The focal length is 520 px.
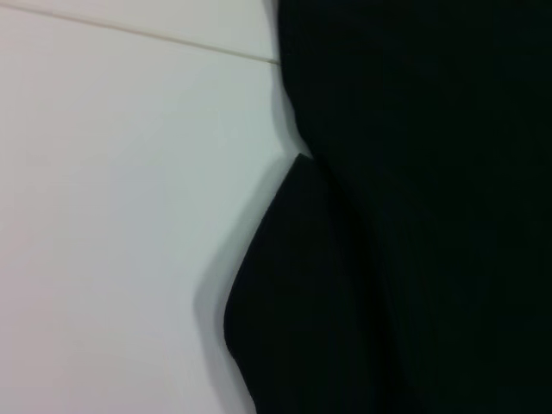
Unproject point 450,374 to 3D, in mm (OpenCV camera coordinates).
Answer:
(79, 72, 232)

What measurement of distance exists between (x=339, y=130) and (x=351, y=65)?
0.06 m

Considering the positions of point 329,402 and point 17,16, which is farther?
point 17,16

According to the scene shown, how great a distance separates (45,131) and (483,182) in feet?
0.78

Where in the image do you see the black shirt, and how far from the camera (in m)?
[414, 216], 0.269 m

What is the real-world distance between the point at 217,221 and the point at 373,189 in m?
0.08

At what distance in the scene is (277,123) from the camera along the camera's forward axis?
286 mm

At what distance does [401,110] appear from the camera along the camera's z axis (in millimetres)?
322

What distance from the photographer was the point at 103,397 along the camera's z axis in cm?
18.6

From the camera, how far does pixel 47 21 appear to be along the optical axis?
0.903 feet

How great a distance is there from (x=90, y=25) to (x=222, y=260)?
15.1cm

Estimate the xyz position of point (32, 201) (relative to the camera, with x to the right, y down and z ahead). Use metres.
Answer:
(-0.098, -0.003, 0.219)

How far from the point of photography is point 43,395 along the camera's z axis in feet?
0.59

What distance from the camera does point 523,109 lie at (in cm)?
35.9

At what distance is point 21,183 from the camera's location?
0.728 feet

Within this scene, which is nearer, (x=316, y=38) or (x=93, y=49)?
(x=93, y=49)

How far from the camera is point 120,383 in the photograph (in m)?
0.19

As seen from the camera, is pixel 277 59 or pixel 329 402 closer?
pixel 329 402
